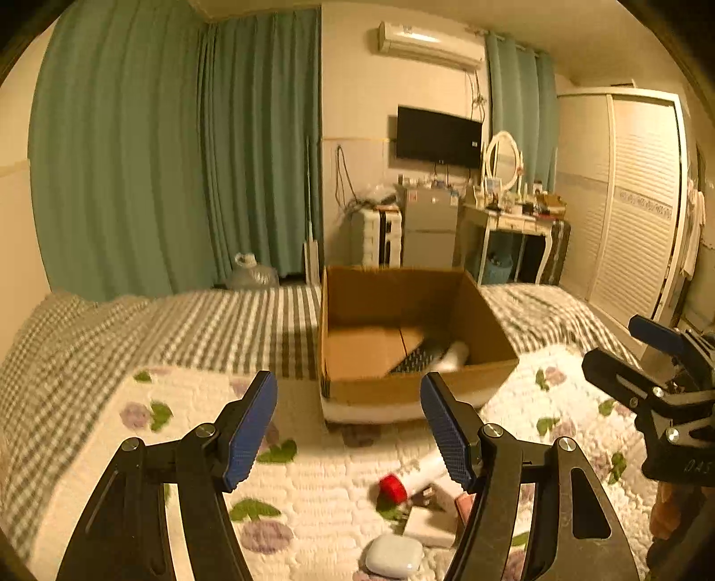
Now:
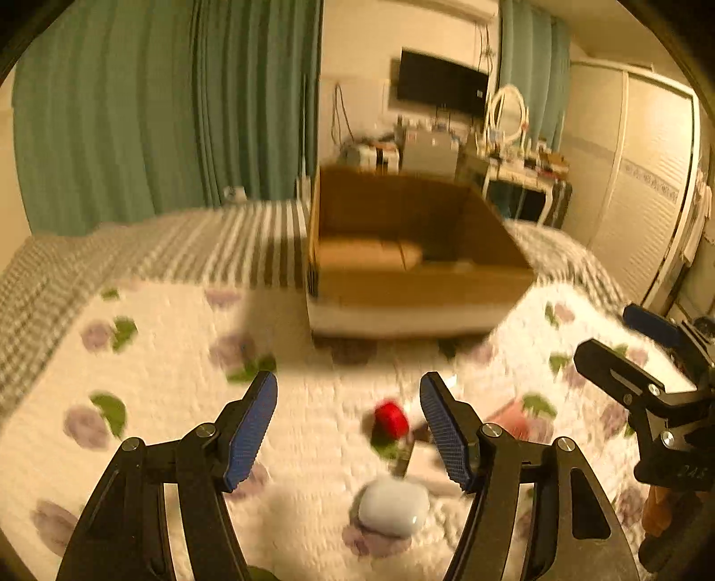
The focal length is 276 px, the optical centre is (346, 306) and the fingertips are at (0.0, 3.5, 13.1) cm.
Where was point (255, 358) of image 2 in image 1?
[278, 443]
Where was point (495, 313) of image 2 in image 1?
[484, 394]
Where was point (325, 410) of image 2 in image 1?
[338, 483]
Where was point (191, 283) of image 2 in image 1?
[216, 372]
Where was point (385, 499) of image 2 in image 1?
[388, 550]
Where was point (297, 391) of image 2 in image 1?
[314, 468]
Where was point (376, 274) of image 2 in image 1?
[377, 382]
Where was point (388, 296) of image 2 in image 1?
[386, 397]
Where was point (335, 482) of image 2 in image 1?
[347, 539]
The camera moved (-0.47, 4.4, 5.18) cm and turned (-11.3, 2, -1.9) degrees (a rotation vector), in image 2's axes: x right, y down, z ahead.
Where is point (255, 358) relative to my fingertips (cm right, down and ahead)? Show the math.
In image 1: (278, 443)
Lens distortion: too large to triangulate
Depth ≈ 25.3 cm
Right of the camera ≈ -8.8 cm
Down from the camera ≈ 5.0 cm
Offset = (right, down, depth) - fingertips = (-8.8, 5.0, 25.3) - (0.0, 3.5, 13.1) = (-8.8, 1.5, 12.2) cm
Between the fingers? no
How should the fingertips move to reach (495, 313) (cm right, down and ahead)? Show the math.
In image 1: (484, 394)
Lens distortion: large, but it has little effect on this depth
Corrected for the turn = (484, 394) rotated by (11.3, -2, 1.9) degrees = (465, 340)
Shift in x = 465 - 495 = -30 px
Pixels from centre = 465 - 346 = 119 px
Depth = (focal length · move right - pixels from centre · move ahead) / shift = (276 · (-0.47) - 119 · 5.18) / (-30) = (-129.72 - 616.42) / (-30) = -746.14 / (-30) = 24.9 cm
Right of the camera ≈ 14.9 cm
Down from the camera ≈ 0.7 cm
Offset = (right, down, depth) - fingertips = (14.9, 0.7, 24.9) - (0.0, 3.5, 13.1) = (14.9, -2.8, 11.8) cm
Between the fingers? no
